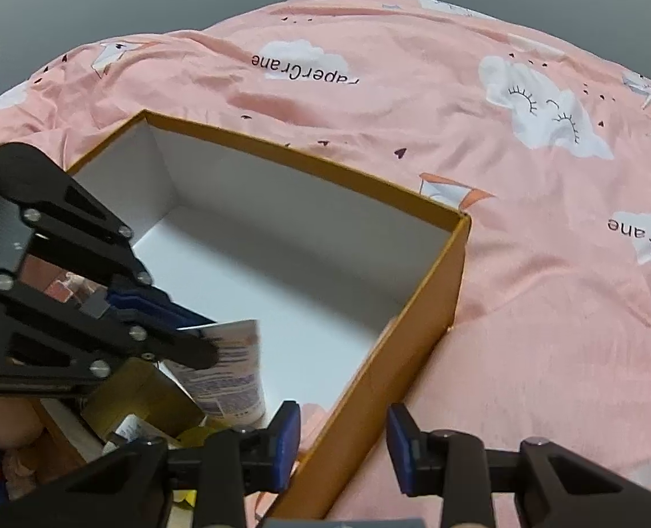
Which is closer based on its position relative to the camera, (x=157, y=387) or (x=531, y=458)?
(x=531, y=458)

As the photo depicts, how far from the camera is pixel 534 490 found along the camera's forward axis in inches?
2.58

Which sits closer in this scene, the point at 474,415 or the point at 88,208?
the point at 88,208

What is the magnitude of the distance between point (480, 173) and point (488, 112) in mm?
127

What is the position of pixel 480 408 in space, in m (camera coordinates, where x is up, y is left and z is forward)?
(-0.081, -0.087, 0.220)

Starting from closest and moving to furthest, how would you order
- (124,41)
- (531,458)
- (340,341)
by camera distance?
(531,458), (340,341), (124,41)

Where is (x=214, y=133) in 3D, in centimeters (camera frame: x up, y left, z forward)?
(9.7, 8.2, 29.7)

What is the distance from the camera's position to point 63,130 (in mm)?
444

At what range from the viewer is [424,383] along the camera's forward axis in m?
0.24

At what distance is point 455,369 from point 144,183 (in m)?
0.30

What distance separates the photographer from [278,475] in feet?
0.28

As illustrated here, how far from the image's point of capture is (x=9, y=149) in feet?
0.44

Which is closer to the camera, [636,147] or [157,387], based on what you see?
[157,387]

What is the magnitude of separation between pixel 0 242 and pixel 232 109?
0.39m

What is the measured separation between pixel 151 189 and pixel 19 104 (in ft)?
1.14

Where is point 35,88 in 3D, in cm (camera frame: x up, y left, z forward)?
(28.0, 44.2, 49.8)

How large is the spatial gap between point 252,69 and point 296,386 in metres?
0.45

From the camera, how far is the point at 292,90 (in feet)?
1.60

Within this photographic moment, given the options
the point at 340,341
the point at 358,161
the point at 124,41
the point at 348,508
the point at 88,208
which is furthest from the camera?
the point at 124,41

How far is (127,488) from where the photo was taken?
62 mm

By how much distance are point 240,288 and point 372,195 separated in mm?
144

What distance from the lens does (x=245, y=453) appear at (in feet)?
0.29

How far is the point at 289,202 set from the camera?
11.96 inches
